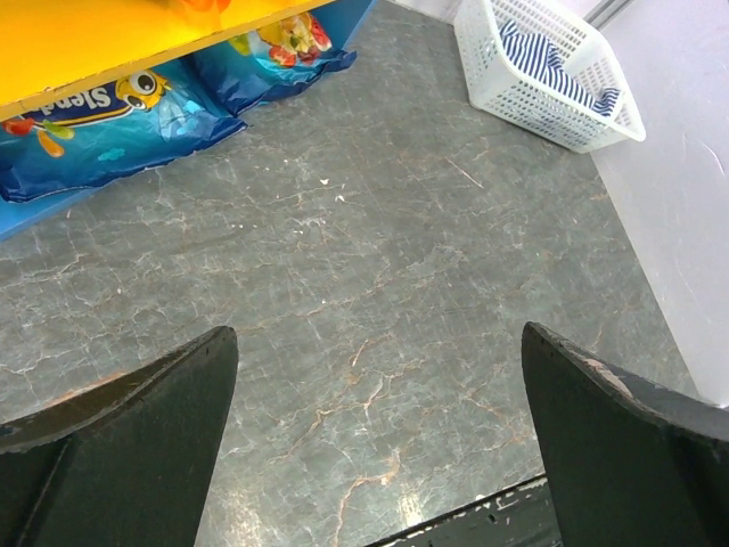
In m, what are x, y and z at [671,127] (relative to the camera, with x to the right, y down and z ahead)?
(0.528, -0.252, 0.821)

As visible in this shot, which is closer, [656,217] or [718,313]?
[718,313]

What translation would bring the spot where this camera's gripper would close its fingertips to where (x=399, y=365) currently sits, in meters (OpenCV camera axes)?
(0.031, 0.071, 0.337)

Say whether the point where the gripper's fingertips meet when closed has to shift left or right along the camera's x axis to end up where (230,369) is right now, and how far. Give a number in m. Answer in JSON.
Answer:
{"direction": "left", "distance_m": 0.043}

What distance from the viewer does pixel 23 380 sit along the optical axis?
328 mm

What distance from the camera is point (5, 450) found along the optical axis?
63 millimetres

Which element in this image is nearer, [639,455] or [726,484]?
[726,484]

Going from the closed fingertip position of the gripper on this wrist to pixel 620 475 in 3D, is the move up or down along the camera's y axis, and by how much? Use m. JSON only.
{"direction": "down", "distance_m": 0.017}

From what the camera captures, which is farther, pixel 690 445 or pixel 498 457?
pixel 498 457

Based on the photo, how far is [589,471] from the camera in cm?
9.8

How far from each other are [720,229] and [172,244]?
80.7cm

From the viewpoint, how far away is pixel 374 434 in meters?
0.440

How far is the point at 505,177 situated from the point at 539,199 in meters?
0.072

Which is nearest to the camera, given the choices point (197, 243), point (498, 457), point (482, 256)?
point (197, 243)

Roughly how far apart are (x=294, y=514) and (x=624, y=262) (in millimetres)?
681

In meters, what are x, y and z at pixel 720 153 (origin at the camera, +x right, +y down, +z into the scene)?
(0.570, -0.193, 0.760)

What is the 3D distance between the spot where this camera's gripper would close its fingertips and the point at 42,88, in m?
0.242

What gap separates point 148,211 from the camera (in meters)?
0.420

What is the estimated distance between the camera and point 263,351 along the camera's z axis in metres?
0.420

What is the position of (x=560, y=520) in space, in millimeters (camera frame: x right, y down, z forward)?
(47, 60, 116)

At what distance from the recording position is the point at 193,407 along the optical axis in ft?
0.376

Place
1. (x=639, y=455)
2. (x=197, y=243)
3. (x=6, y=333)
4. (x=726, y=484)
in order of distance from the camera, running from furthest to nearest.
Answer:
(x=197, y=243)
(x=6, y=333)
(x=639, y=455)
(x=726, y=484)

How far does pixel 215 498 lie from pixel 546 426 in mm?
304

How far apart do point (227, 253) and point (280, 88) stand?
19.2cm

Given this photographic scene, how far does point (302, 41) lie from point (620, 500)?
1.795 feet

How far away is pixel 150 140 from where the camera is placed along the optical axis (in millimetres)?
401

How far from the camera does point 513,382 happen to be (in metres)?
0.556
